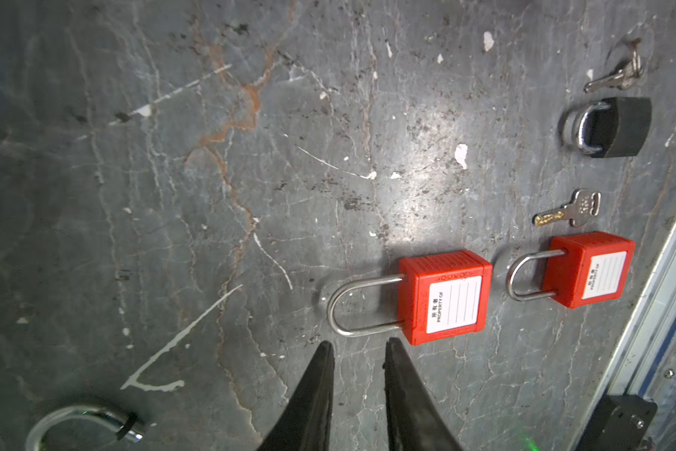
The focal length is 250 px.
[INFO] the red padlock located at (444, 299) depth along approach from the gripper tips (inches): 1.4
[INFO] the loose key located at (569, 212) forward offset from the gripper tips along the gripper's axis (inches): 3.2
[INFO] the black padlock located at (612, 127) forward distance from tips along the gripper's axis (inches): 3.4
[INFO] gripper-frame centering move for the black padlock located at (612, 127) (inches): right by 5.7, up by 2.5
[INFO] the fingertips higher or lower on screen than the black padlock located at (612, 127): lower
